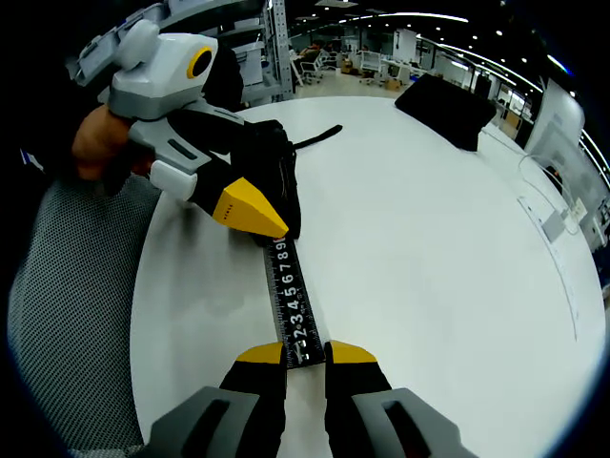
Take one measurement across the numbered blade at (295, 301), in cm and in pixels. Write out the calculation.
Physical size ≈ 2.1 cm
Edge pixels: (273, 307), (308, 298)
Size in the image = √((308 - 273)² + (307 - 298)²) = 36 px
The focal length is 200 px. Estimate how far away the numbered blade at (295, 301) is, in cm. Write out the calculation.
Distance = focal length × physical size / size in the image = 200 × 2.1 / 36 = 11.7 cm
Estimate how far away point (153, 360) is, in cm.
11.4
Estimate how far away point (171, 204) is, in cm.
21.7
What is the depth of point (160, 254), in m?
0.17
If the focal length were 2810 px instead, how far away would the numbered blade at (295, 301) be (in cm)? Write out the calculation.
Distance = focal length × physical size / size in the image = 2810 × 2.1 / 36 = 163.9 cm
